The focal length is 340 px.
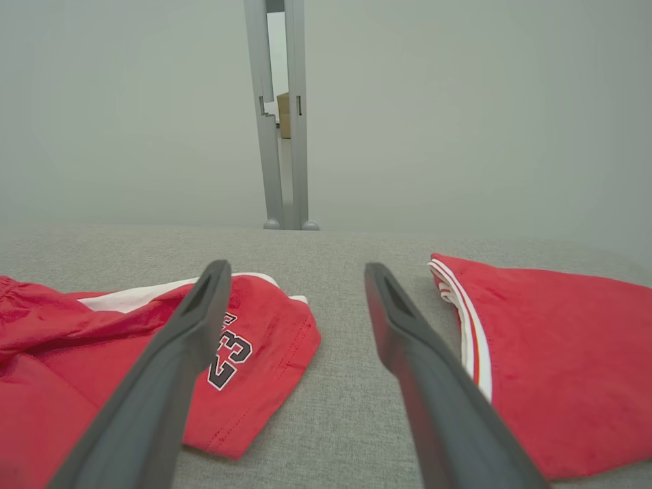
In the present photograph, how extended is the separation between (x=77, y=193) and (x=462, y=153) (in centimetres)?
86.4

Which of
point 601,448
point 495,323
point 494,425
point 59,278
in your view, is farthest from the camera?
point 59,278

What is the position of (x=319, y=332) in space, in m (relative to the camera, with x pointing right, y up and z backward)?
(-0.006, -0.071, -0.276)

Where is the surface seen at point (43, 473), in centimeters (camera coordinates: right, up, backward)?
(-14.5, -11.9, -15.3)

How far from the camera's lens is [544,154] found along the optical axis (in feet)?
2.168

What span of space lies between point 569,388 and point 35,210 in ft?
3.527

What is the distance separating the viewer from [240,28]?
581 millimetres

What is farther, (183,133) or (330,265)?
(183,133)

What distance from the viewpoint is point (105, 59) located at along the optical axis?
0.608 metres

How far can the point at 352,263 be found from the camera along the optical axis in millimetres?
372

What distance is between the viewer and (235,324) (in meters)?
0.244

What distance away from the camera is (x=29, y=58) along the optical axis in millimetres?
607

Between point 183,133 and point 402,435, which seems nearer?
point 402,435

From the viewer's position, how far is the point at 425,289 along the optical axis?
1.086 feet

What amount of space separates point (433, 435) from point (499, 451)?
0.44 inches

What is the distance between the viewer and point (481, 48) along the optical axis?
580 mm

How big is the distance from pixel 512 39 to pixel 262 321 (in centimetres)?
61.6

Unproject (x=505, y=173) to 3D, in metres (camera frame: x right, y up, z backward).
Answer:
(0.339, 0.135, -0.681)

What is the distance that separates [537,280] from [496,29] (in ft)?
1.540

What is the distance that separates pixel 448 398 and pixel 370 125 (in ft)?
2.082

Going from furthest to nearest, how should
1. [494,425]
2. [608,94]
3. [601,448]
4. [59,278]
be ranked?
[608,94], [59,278], [601,448], [494,425]

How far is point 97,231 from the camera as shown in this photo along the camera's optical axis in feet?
1.449

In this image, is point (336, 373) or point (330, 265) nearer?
point (336, 373)
